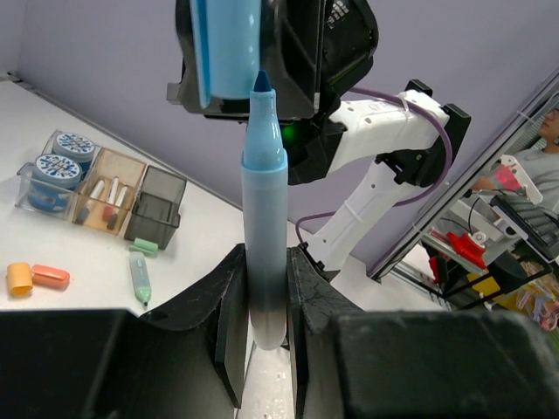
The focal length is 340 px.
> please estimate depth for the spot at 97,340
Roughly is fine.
Approx. 3 centimetres.
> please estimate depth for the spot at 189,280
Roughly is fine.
Approx. 59 centimetres.
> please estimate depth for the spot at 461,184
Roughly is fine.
Approx. 77 centimetres.
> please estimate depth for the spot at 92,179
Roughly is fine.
Approx. 59 centimetres.
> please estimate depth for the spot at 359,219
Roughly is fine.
Approx. 53 centimetres.
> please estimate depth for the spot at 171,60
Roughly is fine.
Approx. 75 centimetres.
